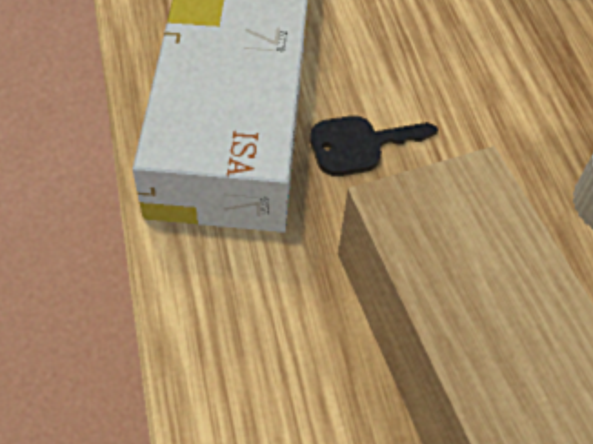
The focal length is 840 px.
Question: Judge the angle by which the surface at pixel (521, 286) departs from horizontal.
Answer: Approx. 0 degrees.

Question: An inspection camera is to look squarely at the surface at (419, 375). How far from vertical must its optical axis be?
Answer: Approx. 90 degrees.

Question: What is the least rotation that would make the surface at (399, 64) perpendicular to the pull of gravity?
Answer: Approx. 0 degrees.

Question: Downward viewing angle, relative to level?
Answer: Approx. 59 degrees.

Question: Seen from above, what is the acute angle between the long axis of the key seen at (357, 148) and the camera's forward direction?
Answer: Approx. 73 degrees.

